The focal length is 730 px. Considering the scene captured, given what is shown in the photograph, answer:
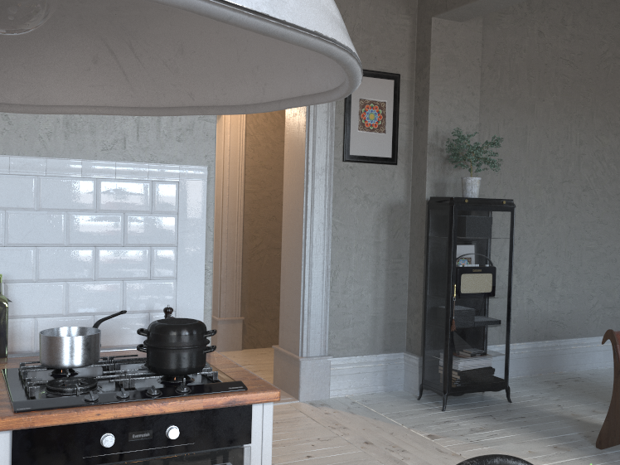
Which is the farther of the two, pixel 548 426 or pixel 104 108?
pixel 548 426

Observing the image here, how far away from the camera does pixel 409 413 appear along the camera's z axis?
4924 mm

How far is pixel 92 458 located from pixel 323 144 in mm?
3527

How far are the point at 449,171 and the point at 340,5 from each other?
1438mm

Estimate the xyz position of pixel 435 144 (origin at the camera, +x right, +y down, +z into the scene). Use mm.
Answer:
(925, -647, 5359)

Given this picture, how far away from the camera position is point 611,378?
238 inches

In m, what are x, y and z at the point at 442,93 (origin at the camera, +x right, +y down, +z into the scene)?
(0.97, -1.03, 5.36)

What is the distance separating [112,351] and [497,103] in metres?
4.17

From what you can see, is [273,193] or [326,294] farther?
[273,193]

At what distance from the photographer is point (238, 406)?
2.08 metres

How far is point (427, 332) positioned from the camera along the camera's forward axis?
17.1ft

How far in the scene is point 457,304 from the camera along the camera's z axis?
499cm

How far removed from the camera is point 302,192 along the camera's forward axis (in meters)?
5.18

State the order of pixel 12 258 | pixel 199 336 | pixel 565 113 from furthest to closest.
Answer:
pixel 565 113
pixel 12 258
pixel 199 336

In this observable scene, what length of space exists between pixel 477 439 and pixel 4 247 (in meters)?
3.02

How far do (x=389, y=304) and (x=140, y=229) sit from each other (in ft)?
10.2

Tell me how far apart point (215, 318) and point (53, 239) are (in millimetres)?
4354

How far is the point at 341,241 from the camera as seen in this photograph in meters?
5.28

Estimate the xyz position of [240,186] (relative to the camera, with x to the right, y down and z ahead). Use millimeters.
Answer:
(-638, -423, 6840)

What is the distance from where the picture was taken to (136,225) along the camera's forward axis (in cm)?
265

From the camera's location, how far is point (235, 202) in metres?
6.83

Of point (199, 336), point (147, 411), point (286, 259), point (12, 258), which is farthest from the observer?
point (286, 259)

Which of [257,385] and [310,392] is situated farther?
[310,392]
